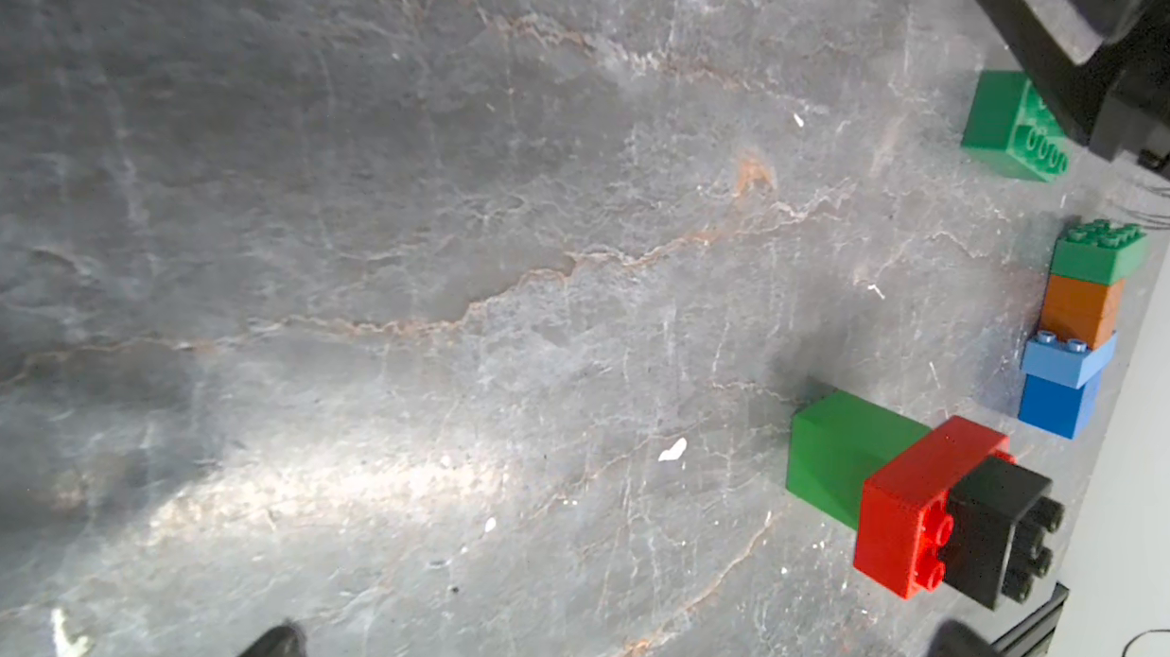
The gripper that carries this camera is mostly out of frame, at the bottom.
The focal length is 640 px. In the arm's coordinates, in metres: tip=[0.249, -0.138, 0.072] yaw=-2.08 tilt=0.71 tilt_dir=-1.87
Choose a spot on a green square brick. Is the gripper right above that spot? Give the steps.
Green square brick: pixel (1099, 251)
Where the gripper would land: (424, 457)
Offset right in the picture ≈ 0.402 m
Offset up in the picture ≈ -0.022 m, ignoring height (the point only appears above the landing spot because of the viewpoint)
Picture right, in the arm's axes = (cos(yaw), sin(yaw)) = (cos(-2.08), sin(-2.08)) = (-0.487, -0.873)
Picture up, in the arm's axes = (-sin(yaw), cos(yaw)) = (0.873, -0.487)
Move = offset right × picture right + offset up × picture up = 0.402 × (-0.487, -0.873) + (-0.022) × (0.873, -0.487) = (-0.215, -0.340) m
Goal = tip + move = (0.249, -0.138) + (-0.215, -0.340) = (0.034, -0.478) m
Length of the move = √((-0.215)² + (-0.340)²) = 0.402 m
Lined up (within 0.02 m)? 0.402 ≥ 0.02, so no
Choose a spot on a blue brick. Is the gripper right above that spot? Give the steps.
Blue brick: pixel (1055, 362)
Where the gripper would land: (424, 457)
Offset right in the picture ≈ 0.384 m
Offset up in the picture ≈ -0.085 m, ignoring height (the point only appears above the landing spot because of the viewpoint)
Picture right, in the arm's axes = (cos(yaw), sin(yaw)) = (cos(-2.08), sin(-2.08)) = (-0.487, -0.873)
Picture up, in the arm's axes = (-sin(yaw), cos(yaw)) = (0.873, -0.487)
Move = offset right × picture right + offset up × picture up = 0.384 × (-0.487, -0.873) + (-0.085) × (0.873, -0.487) = (-0.261, -0.294) m
Goal = tip + move = (0.249, -0.138) + (-0.261, -0.294) = (-0.012, -0.432) m
Length of the move = √((-0.261)² + (-0.294)²) = 0.393 m
Lined up (within 0.02 m)? 0.393 ≥ 0.02, so no
